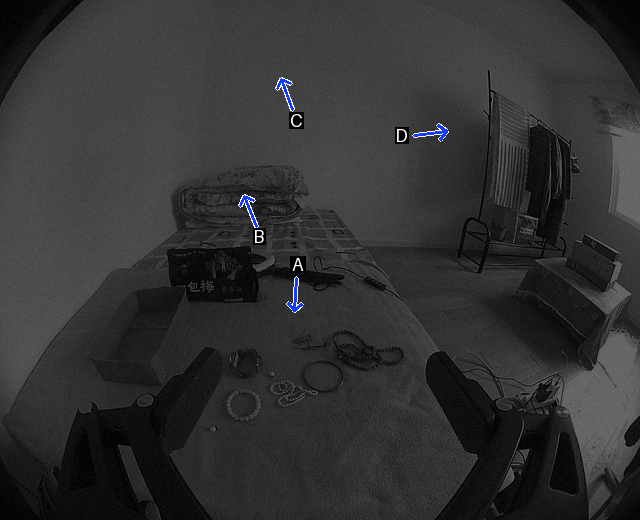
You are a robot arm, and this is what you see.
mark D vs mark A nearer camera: mark A
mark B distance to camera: 1.28 metres
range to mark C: 1.34 metres
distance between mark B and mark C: 1.00 metres
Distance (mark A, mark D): 2.01 metres
